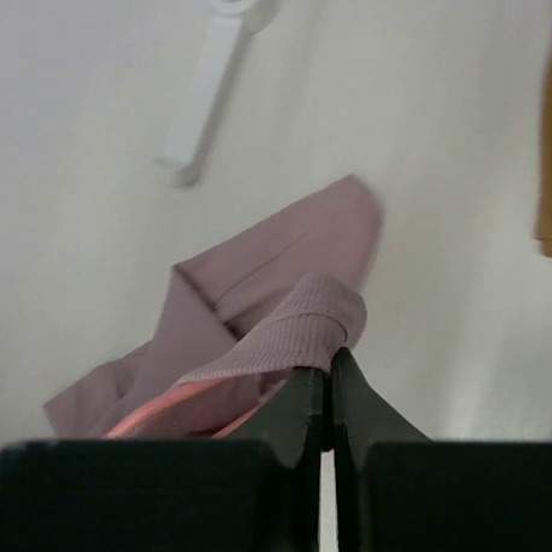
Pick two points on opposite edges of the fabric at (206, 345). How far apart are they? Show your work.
Real size ≈ 31.4 cm
Opposite edges: (60, 435), (375, 242)
Apparent size = √((375 − 60)² + (435 − 242)²) = 369 px
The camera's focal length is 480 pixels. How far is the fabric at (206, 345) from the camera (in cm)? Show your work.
Depth = focal length × real size ÷ apparent size = 480 × 31.4 ÷ 369 = 40.8 cm
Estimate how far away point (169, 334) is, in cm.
39.9
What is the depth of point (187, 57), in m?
0.45
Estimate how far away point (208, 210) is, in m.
0.42
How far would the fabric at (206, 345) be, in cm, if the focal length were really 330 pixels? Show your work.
Depth = focal length × real size ÷ apparent size = 330 × 31.4 ÷ 369 = 28.1 cm
